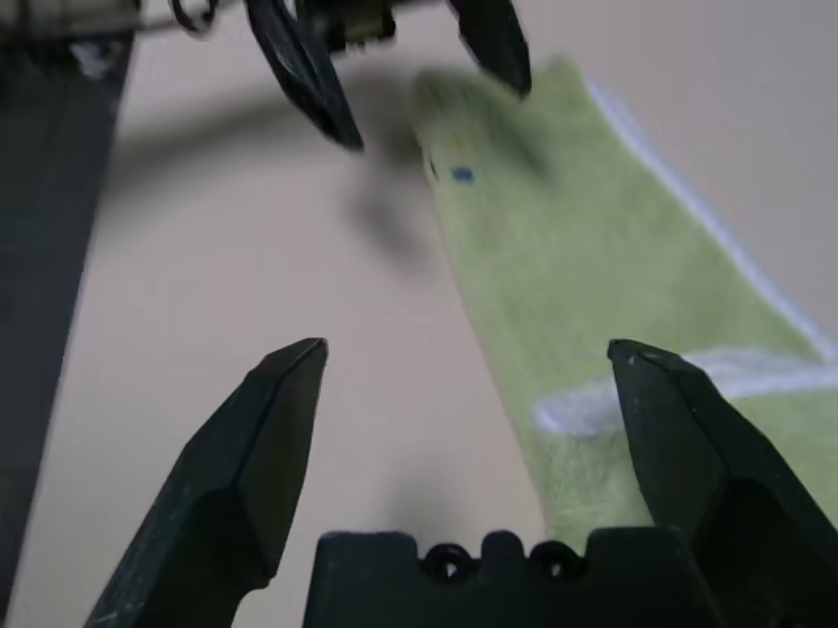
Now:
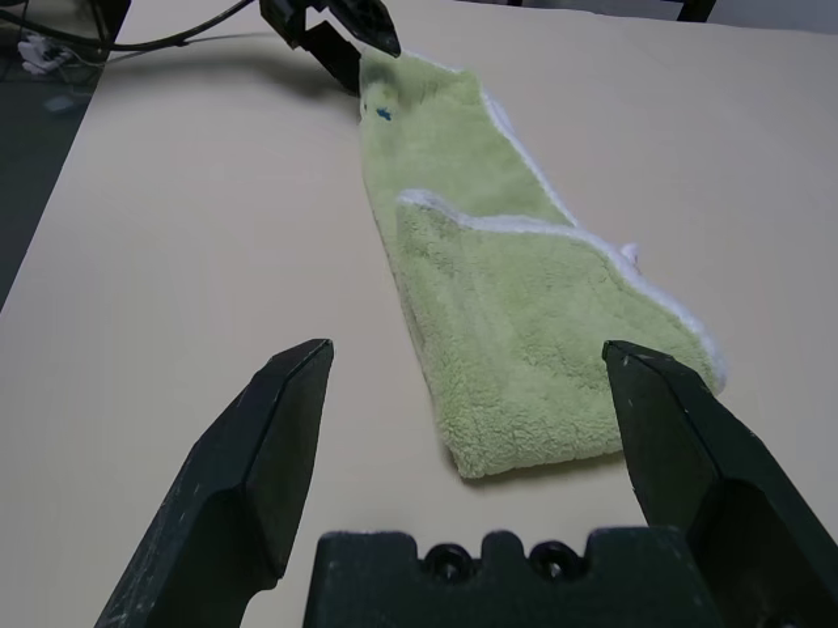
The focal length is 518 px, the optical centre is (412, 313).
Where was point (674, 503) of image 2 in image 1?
on the gripper
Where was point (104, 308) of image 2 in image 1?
hidden
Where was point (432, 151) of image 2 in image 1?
[548, 220]
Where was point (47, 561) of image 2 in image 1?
out of view
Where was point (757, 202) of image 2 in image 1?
out of view
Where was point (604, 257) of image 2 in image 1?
out of view
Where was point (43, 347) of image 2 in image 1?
out of view
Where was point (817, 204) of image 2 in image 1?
out of view
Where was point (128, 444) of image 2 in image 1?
out of view
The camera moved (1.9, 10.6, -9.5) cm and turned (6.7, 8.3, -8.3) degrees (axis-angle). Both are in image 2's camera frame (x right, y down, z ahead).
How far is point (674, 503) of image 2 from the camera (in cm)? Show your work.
Same point in image 1: it moves with the camera, so can't triangulate
Depth by eye ≈ 8.8 cm
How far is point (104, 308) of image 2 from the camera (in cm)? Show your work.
Same point in image 1: hidden, so can't triangulate
Depth by eye ≈ 23.0 cm
